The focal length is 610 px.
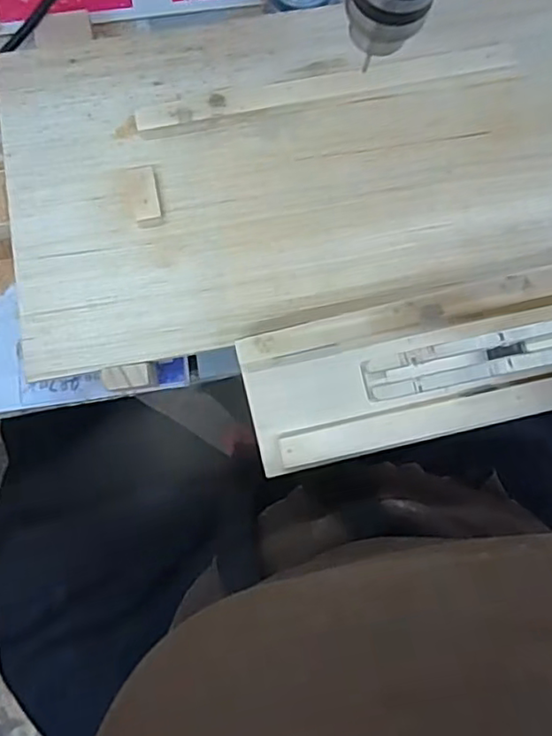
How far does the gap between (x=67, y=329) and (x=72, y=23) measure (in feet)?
0.67

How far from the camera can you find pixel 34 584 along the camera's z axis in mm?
475

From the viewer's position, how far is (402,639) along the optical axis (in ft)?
0.69

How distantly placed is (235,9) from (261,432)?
30.0 cm

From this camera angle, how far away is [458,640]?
8.21 inches

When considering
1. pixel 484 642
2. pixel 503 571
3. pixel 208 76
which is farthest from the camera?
pixel 208 76

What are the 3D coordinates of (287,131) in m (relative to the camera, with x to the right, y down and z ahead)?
(0.007, -0.147, 0.365)

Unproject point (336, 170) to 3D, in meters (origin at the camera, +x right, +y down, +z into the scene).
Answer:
(0.037, -0.122, 0.366)

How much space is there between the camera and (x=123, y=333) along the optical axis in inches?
13.73

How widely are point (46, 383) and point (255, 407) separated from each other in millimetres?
135

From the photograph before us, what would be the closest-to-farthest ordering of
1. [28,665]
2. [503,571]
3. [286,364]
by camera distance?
[503,571] → [286,364] → [28,665]

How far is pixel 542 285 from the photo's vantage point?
339 millimetres

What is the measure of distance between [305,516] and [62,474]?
0.685 feet

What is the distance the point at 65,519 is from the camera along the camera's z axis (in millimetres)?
476

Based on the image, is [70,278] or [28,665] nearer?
[70,278]

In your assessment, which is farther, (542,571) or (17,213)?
(17,213)

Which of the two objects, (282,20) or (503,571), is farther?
(282,20)

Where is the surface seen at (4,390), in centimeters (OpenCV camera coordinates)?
(-16.4, 1.3, 37.1)

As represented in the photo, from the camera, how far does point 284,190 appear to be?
364 millimetres

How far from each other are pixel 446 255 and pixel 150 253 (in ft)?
0.58

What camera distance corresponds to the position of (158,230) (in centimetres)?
35.6

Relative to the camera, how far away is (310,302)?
1.173ft
